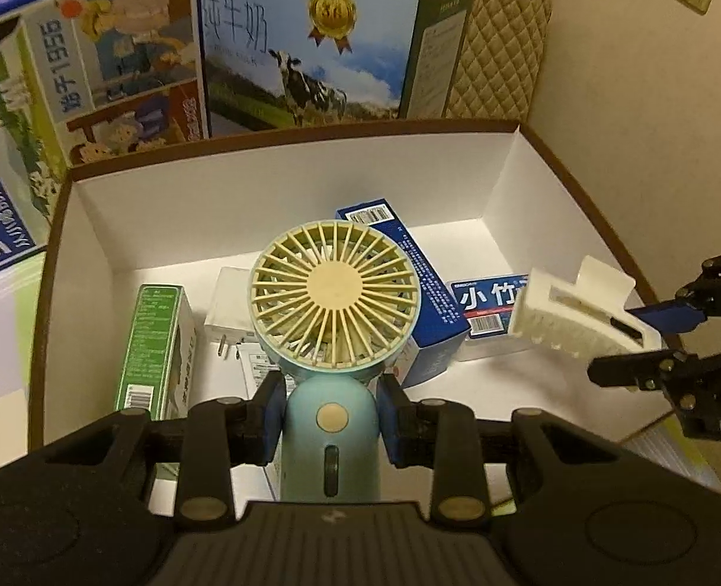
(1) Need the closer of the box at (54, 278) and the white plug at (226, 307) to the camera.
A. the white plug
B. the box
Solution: B. the box
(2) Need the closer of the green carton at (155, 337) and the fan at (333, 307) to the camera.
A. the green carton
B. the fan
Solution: B. the fan
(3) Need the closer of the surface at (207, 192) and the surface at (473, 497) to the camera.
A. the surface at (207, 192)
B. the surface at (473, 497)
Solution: B. the surface at (473, 497)
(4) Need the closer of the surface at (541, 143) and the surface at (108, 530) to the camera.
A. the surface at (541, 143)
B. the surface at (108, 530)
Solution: B. the surface at (108, 530)
